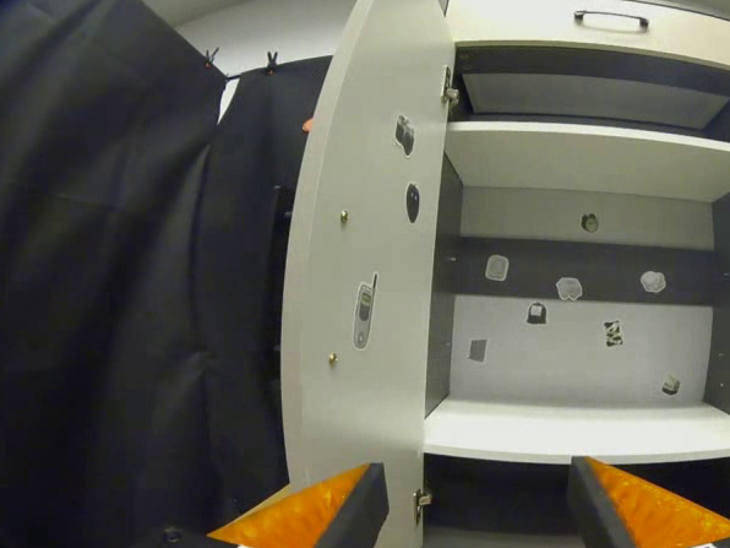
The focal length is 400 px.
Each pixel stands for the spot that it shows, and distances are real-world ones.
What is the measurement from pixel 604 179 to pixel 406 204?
17.02 inches

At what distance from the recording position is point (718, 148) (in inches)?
13.63

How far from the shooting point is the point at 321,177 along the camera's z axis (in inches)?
8.93

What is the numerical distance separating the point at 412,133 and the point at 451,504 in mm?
646

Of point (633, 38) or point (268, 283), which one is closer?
point (633, 38)

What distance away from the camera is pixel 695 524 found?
59 millimetres

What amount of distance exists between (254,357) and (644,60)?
1149mm

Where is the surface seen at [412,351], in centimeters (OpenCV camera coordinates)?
(4.8, 9.2, 40.4)

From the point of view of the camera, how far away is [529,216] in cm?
67.5

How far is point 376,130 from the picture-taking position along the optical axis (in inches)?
11.34

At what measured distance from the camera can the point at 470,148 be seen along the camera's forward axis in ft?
1.841

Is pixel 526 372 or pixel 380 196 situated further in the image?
pixel 526 372

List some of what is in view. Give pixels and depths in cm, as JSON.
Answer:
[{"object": "open shoe cabinet", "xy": [595, 432], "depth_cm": 43.4}]

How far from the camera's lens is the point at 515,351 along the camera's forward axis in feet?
2.185

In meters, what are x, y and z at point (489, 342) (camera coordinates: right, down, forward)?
(0.225, 0.145, 0.685)

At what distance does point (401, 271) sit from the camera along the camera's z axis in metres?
0.363

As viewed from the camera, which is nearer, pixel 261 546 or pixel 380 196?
pixel 261 546

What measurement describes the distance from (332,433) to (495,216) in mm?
582
